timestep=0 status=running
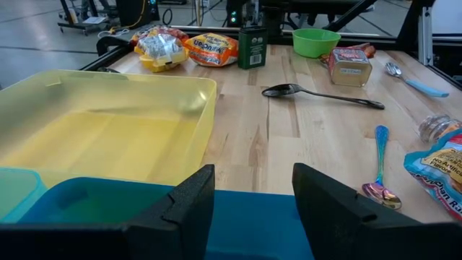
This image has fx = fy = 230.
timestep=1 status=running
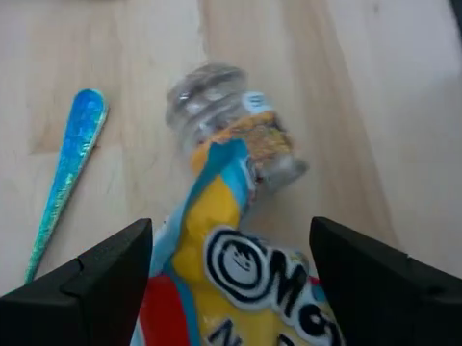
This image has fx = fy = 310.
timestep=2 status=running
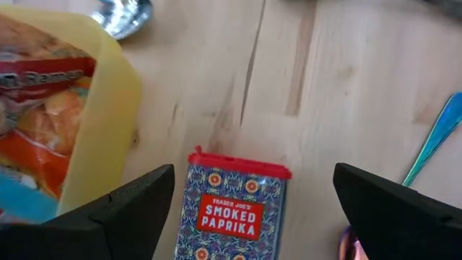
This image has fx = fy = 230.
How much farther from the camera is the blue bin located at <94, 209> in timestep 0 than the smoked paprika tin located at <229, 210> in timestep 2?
4.3 centimetres
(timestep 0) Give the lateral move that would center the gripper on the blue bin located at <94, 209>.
11.8 centimetres left
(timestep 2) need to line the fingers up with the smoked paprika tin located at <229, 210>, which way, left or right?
Left
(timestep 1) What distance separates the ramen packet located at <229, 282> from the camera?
8.7 centimetres
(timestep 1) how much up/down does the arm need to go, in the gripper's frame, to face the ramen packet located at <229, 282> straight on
0.2 centimetres down
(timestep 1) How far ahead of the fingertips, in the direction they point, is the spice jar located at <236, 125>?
1.5 centimetres
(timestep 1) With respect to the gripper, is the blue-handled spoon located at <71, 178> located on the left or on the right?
Left
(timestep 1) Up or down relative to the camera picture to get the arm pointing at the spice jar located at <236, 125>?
Up
